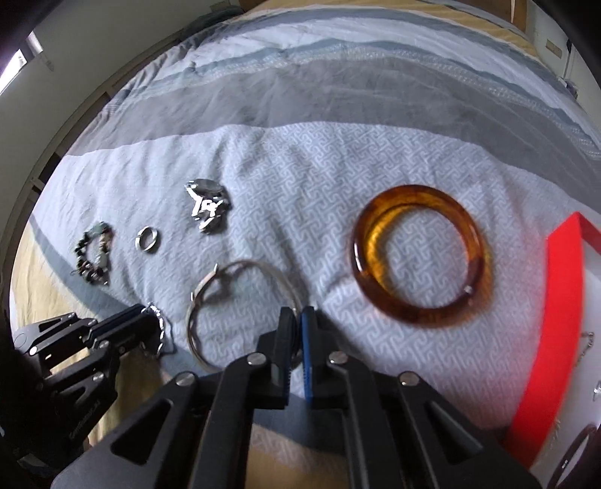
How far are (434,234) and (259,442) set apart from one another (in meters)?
0.14

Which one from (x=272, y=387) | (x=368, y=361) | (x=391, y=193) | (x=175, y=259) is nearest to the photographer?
(x=272, y=387)

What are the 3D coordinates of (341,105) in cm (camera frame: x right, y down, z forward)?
(3.7, -12.6, 16.5)

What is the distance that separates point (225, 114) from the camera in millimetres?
202

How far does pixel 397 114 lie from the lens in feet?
0.48

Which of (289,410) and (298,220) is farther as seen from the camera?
(298,220)

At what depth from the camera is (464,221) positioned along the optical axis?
4.01 inches

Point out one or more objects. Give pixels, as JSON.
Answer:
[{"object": "red tray", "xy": [559, 320]}, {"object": "large plain silver hoop", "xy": [198, 301]}]

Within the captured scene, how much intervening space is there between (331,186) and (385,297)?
0.239ft

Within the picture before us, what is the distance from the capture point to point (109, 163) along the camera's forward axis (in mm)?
235

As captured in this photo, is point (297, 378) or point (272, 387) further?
point (297, 378)

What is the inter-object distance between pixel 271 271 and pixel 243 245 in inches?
0.95

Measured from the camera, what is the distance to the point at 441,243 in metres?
0.11

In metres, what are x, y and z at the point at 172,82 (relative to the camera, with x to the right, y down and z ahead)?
(-0.262, -0.356, 0.330)

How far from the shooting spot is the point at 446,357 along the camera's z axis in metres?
0.08

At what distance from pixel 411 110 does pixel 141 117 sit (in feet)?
1.34

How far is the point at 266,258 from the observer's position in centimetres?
12.4

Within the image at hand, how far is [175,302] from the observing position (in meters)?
0.13
